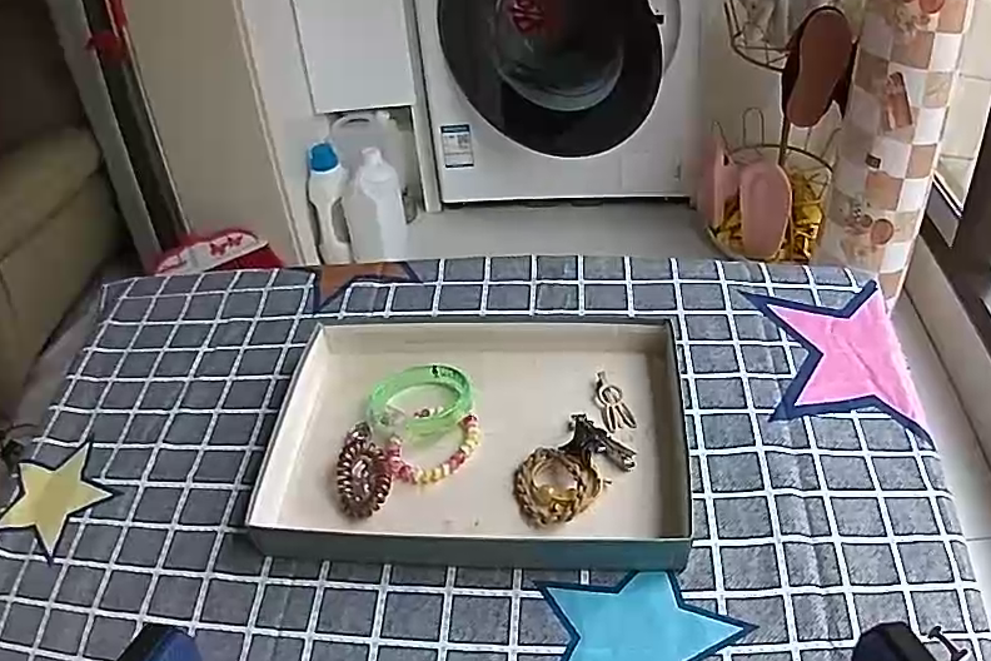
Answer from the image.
Input: Held up as a printed transparency and seen from its reverse side, which side of the blue star near (637,640) would the pink star near (852,368) be on, left or right?
[a] right [b] left
Output: b
Input: If the pink star near (852,368) were pushed a little toward the right edge of the frame, would it get farther from the centre?
[a] yes [b] no
Output: a
